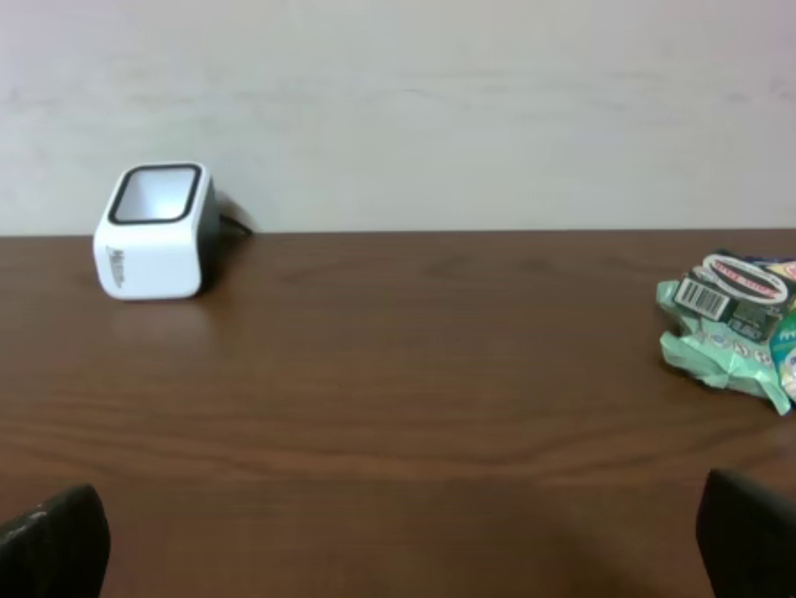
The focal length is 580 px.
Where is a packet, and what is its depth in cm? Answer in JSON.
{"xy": [723, 358], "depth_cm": 36.8}
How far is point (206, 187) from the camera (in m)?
0.522
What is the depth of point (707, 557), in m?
0.094
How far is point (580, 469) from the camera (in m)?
0.327
